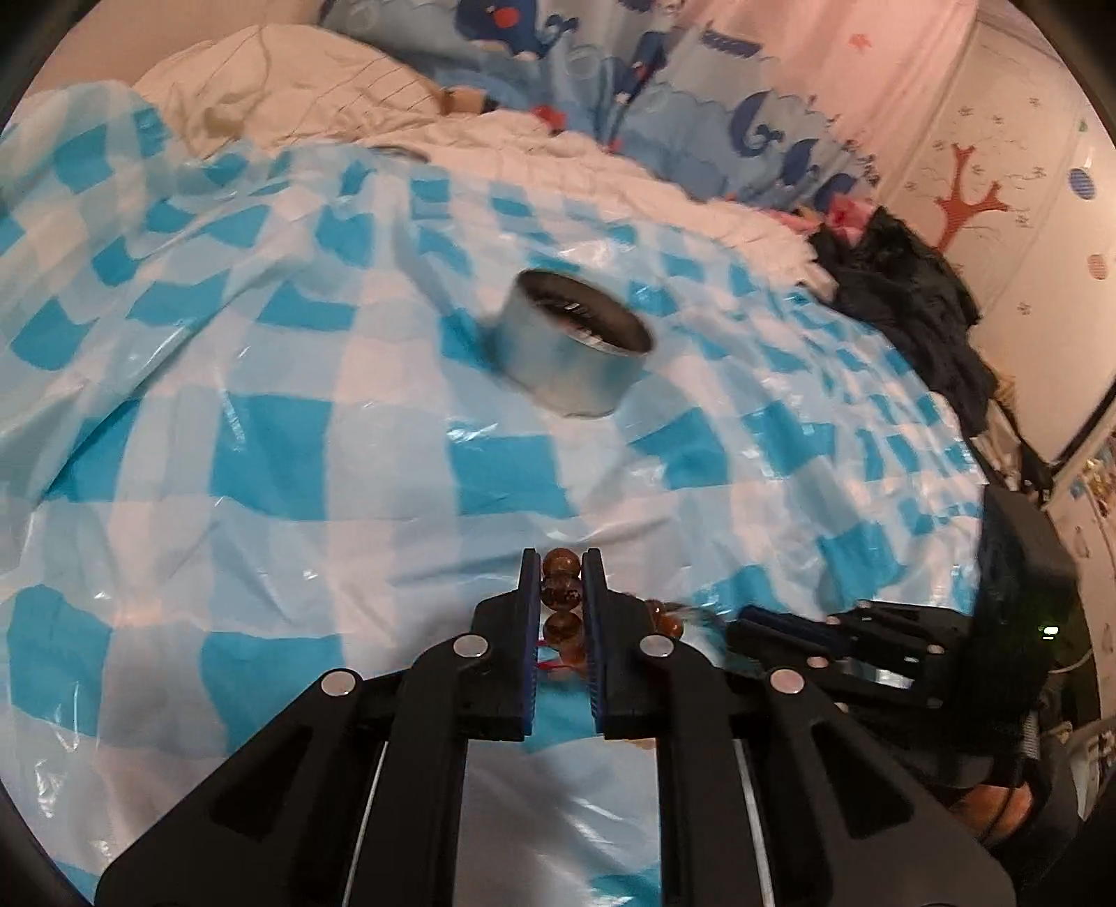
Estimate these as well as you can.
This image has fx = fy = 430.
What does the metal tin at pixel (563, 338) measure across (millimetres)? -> 89 millimetres
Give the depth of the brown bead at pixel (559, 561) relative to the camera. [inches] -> 5.2 inches
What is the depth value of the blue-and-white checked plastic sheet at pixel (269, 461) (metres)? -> 0.154 metres
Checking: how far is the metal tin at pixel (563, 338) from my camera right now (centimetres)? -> 22.1 centimetres
